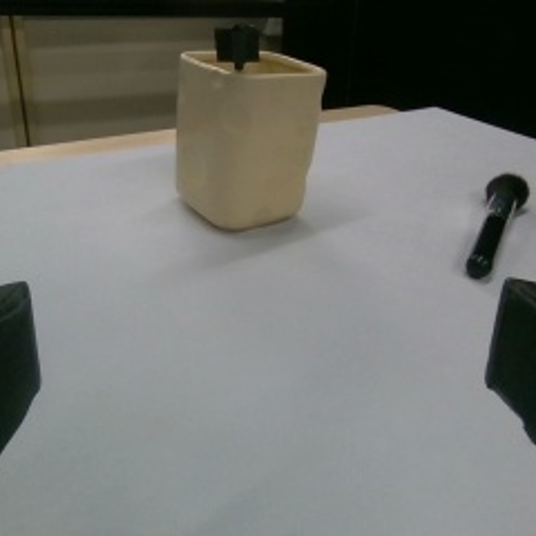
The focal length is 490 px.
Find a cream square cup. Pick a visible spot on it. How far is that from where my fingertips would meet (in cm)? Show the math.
Where the fingertips would meet: at (256, 300), depth ≈ 11.4 cm
Cream square cup: at (249, 110), depth ≈ 29.5 cm
Ahead = object depth - fingertip depth = 29.5 - 11.4 = 18.1 cm
Right of the fingertips ≈ 1.1 cm
Down from the fingertips ≈ -10.4 cm
Distance = √(ahead² + right² + down²) = √(18.1² + 1.1² + (-10.4)²) = 20.9 cm
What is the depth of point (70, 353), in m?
0.236
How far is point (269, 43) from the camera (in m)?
1.778
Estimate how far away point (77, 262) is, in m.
0.303
